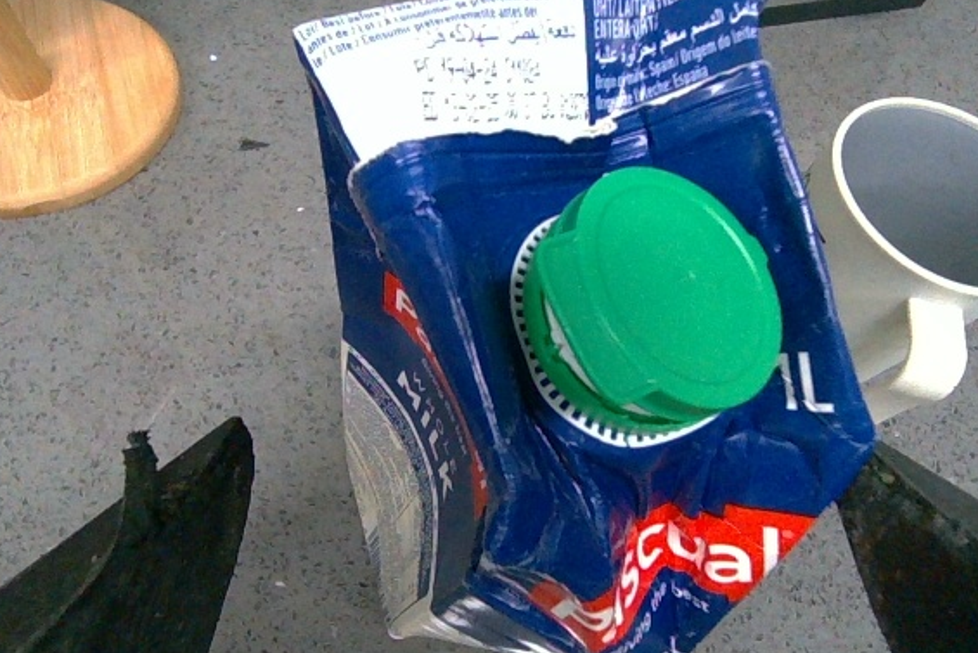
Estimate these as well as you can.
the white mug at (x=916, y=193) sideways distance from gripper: right 0.17 m
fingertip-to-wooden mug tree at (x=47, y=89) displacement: left 0.20 m, up 0.00 m, forward 0.25 m
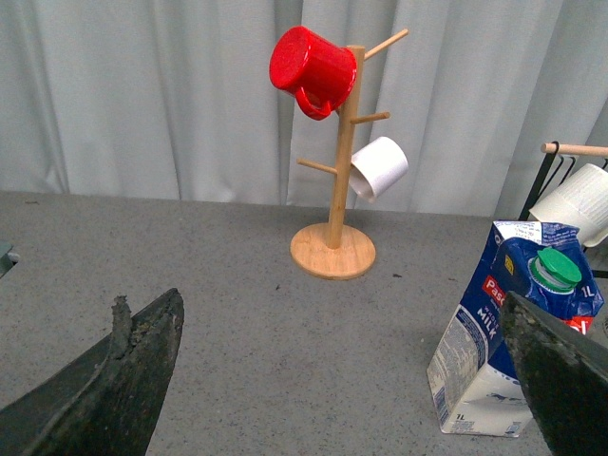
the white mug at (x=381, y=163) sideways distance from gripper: right 0.09 m
